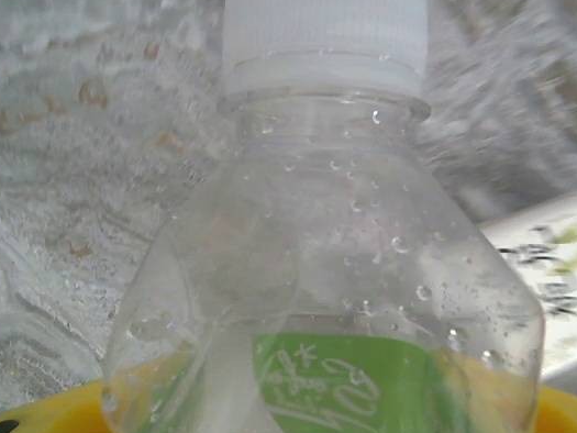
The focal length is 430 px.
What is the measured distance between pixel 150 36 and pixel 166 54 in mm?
12

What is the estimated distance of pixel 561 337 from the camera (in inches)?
6.11

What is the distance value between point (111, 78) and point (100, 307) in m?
0.11

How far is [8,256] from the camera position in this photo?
0.630 ft

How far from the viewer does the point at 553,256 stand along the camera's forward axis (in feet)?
0.53

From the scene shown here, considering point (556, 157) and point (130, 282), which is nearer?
point (130, 282)

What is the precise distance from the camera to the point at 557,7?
0.780ft

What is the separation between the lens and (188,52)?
0.704 ft

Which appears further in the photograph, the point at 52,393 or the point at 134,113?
the point at 134,113

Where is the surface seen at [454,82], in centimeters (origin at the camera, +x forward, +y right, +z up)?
(22.4, 8.8, 7.1)

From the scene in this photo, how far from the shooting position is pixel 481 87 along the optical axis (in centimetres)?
22.5

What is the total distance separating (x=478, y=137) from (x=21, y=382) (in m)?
0.24

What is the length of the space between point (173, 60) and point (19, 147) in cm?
8.1

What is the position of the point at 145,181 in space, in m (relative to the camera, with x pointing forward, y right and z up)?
(0.203, -0.066, 0.016)

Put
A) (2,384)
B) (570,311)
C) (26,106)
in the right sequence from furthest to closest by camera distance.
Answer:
(26,106)
(2,384)
(570,311)

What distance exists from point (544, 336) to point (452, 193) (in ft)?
0.27

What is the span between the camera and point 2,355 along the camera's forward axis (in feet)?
0.61

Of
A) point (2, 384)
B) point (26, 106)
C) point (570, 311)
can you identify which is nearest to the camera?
point (570, 311)

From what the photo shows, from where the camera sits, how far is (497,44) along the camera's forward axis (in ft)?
0.76

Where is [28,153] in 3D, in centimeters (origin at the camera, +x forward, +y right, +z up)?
(20.0, -11.9, 2.9)

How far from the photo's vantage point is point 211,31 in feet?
0.71

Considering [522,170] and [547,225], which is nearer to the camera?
[547,225]
